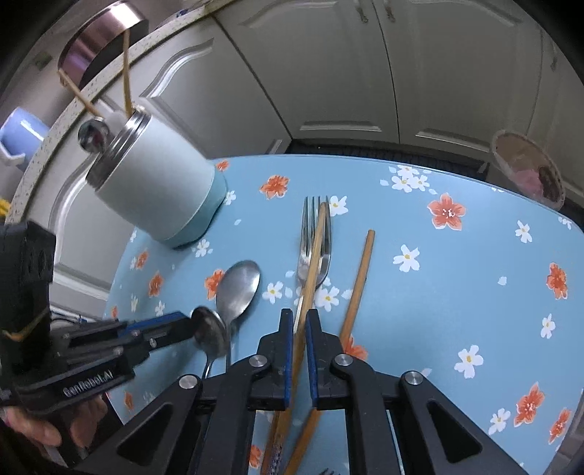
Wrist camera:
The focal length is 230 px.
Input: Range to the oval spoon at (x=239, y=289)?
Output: 166 mm
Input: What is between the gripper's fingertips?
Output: a wooden chopstick
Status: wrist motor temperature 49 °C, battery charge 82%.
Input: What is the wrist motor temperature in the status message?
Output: 49 °C
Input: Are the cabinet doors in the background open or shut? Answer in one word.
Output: shut
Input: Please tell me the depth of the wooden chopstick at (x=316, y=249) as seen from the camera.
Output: 147 mm
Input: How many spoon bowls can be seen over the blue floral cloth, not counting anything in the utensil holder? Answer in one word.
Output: two
